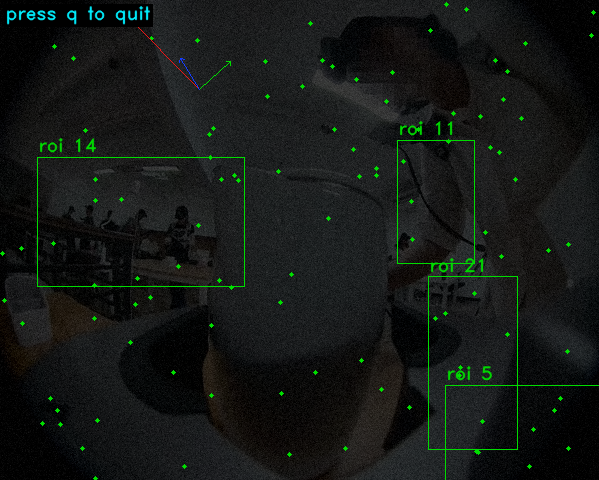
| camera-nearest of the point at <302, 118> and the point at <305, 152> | the point at <302, 118> |
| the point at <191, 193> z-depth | 12.6 feet |
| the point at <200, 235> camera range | 13.0 feet |
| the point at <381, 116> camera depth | 4.6 feet |
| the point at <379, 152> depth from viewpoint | 9.0 feet |
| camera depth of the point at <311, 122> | 7.2 feet |
